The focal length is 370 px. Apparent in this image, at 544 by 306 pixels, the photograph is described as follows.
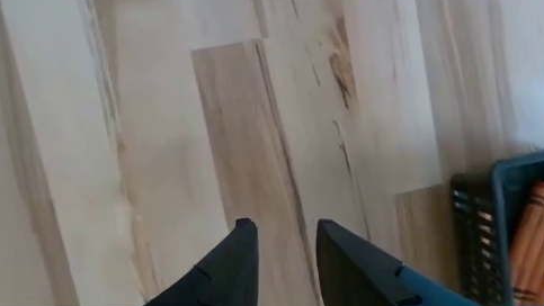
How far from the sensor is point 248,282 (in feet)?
0.24

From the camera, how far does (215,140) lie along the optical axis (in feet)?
0.66

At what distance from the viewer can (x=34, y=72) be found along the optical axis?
186 mm

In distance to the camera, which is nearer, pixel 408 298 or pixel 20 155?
pixel 408 298

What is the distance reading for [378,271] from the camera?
0.235 feet

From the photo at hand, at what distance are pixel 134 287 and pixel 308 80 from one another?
151 millimetres

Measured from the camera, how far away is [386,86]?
0.710ft

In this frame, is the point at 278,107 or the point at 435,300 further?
the point at 278,107

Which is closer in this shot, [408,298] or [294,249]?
[408,298]

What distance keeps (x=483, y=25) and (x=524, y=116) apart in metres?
0.06

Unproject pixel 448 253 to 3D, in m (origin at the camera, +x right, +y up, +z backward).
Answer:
(0.109, -0.063, -0.226)

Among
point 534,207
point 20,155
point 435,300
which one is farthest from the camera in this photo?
point 534,207

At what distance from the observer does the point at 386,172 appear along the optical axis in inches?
8.58

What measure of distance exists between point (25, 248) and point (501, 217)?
0.24 m

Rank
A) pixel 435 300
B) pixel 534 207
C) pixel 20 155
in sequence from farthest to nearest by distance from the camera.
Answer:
pixel 534 207 > pixel 20 155 > pixel 435 300

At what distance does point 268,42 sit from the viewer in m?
0.20

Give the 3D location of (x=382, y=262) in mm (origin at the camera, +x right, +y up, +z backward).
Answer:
(23, -23, -76)

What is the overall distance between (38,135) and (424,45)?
8.67 inches

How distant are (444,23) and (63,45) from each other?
213 millimetres

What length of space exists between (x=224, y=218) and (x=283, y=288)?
0.05m

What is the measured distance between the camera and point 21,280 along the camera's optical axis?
0.612 ft

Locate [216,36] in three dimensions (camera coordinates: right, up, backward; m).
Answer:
(-0.030, 0.063, -0.200)

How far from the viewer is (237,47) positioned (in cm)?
20.2
